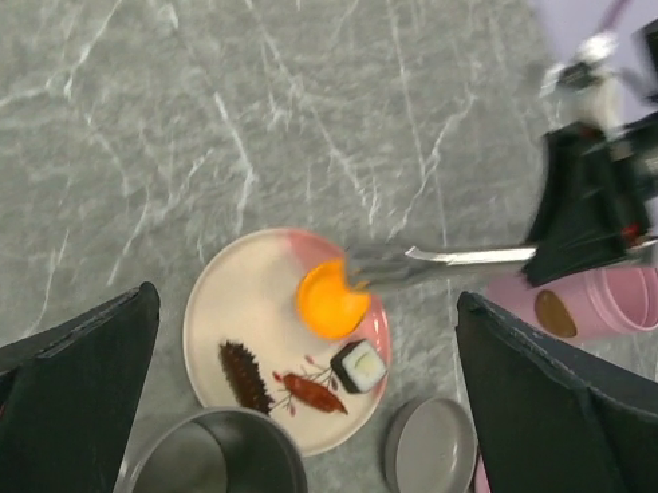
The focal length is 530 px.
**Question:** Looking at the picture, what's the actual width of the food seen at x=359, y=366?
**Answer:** 0.042 meters.

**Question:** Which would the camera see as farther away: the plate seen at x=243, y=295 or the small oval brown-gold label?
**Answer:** The small oval brown-gold label.

